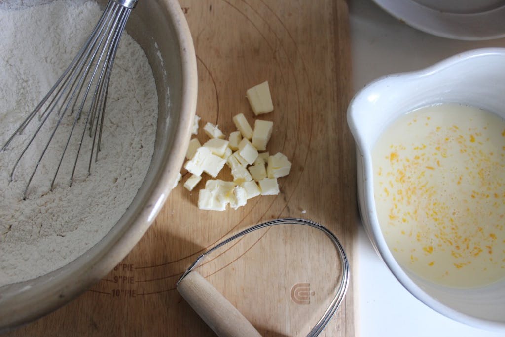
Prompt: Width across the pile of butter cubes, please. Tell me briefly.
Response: About 86mm across.

